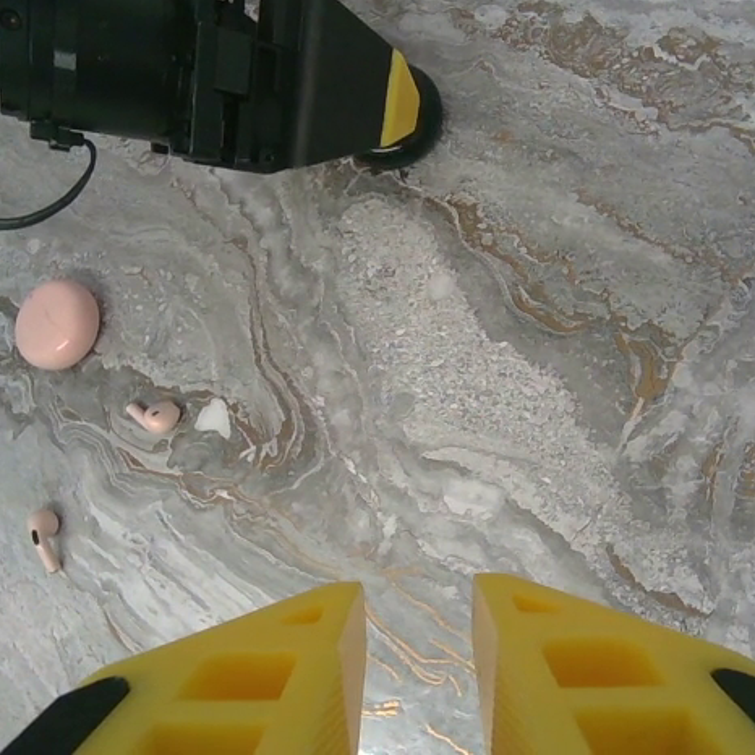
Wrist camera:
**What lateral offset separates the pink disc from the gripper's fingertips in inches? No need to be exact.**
7in left

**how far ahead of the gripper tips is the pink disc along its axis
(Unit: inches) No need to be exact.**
Approx. 9in

